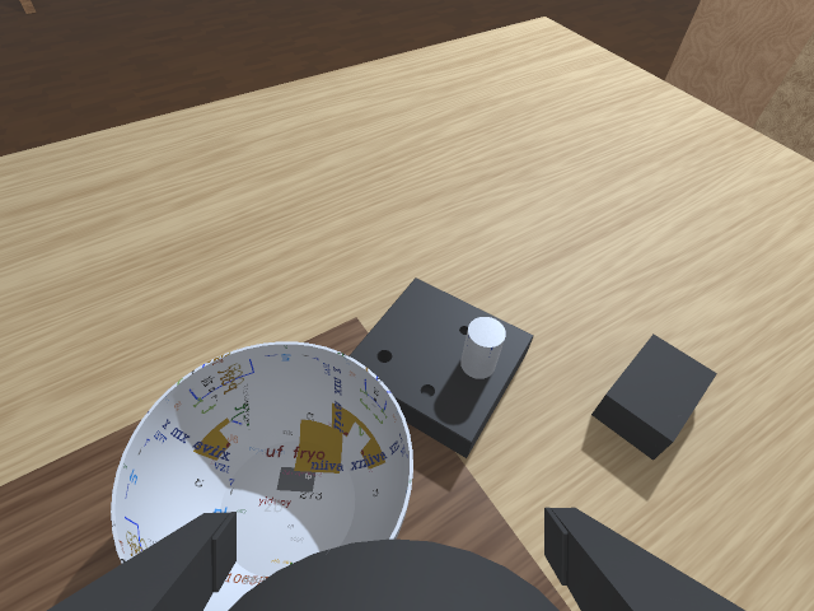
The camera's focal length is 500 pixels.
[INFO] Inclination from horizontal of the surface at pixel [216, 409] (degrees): 68°
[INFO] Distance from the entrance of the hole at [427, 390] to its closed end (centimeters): 0.3 centimeters
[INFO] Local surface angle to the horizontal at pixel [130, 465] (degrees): 88°
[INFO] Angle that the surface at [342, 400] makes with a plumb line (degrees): 26°
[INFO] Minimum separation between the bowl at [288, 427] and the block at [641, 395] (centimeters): 9.9 centimeters
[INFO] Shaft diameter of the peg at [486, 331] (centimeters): 1.6 centimeters
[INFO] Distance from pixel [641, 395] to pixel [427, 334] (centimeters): 10.2 centimeters
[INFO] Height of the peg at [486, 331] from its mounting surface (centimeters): 2.6 centimeters
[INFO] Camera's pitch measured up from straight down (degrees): 39°
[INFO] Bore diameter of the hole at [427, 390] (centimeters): 0.7 centimeters
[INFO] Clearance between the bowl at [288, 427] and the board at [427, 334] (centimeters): 1.6 centimeters
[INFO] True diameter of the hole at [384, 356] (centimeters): 0.7 centimeters
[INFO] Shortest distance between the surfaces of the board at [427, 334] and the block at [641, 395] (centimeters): 4.1 centimeters
